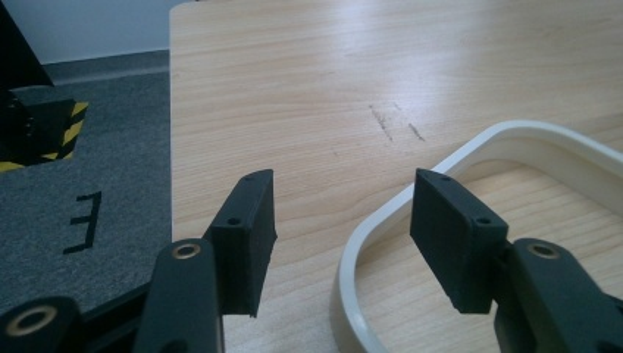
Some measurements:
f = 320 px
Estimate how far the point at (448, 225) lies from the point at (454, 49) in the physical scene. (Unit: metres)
around 0.293 metres

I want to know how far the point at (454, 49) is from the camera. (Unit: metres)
around 0.316 metres

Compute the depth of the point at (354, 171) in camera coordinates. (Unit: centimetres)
around 20.5 centimetres

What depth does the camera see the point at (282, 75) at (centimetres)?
around 27.8 centimetres

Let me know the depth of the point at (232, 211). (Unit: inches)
around 3.1 inches

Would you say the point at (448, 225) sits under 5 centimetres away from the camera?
no

